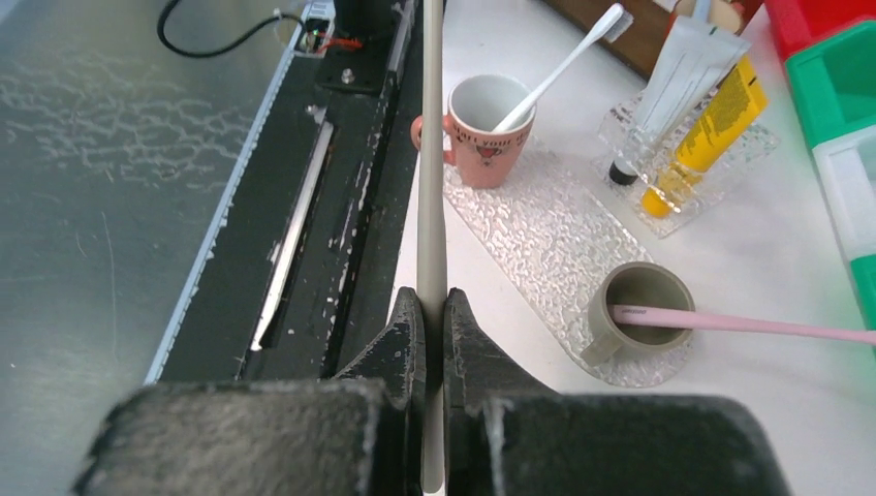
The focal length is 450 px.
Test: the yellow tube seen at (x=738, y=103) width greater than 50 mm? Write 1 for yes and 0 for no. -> 0
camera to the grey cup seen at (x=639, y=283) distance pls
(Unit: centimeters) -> Close to 33.4 cm.
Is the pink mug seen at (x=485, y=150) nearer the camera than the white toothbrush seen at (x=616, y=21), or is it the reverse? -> The white toothbrush is in front.
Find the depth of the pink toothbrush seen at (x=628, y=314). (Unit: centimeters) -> Somewhere near 32.8 cm.
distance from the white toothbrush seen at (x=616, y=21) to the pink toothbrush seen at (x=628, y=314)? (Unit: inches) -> My estimate is 8.1 in.
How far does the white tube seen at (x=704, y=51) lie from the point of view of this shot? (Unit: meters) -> The camera is 0.299 m from the white tube seen at (x=704, y=51).
